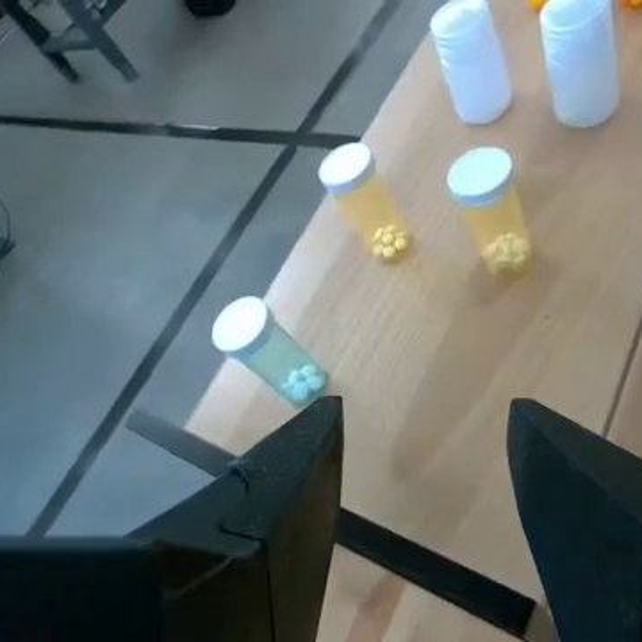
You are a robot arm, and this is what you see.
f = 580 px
[request] From the viewpoint of someone standing in front of the camera but facing away from the lens, on which side, right or left, does the white cap at (480, 172) sit relative to the yellow medicine bottle at (350, 179)?
[reply] right
[request] In this photo, which edge of the white cap at (480, 172) faces toward the yellow medicine bottle at (350, 179): right or left?
[reply] left
